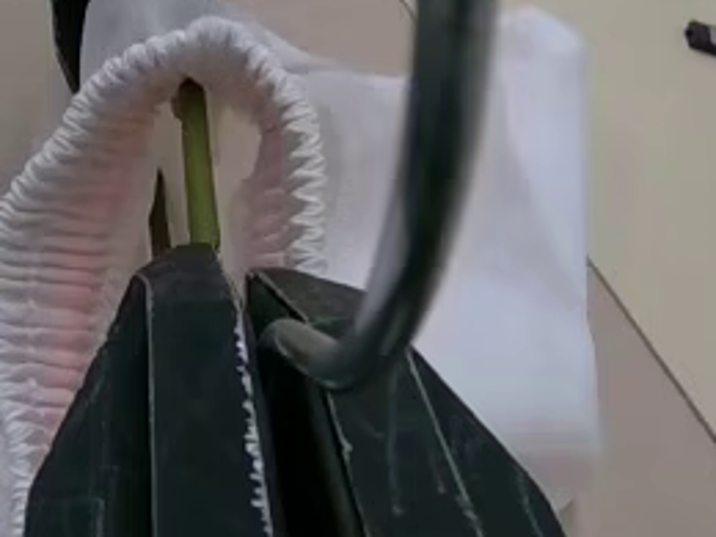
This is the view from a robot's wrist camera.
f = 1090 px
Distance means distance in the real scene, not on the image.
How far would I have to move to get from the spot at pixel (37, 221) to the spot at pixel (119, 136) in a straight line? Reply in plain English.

Estimated: 19 mm.

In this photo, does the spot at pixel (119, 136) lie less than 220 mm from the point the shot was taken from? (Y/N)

Y

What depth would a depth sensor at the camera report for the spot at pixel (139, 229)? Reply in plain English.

Its depth is about 143 mm.

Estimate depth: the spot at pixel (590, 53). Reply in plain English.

It's about 469 mm away.

